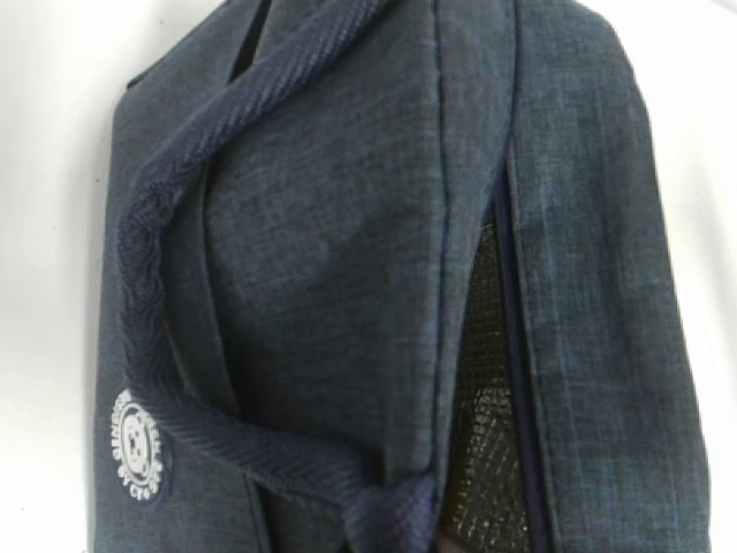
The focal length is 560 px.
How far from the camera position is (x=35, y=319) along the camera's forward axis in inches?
10.65

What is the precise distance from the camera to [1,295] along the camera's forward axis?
0.860 ft

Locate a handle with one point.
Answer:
(143, 265)

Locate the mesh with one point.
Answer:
(484, 403)
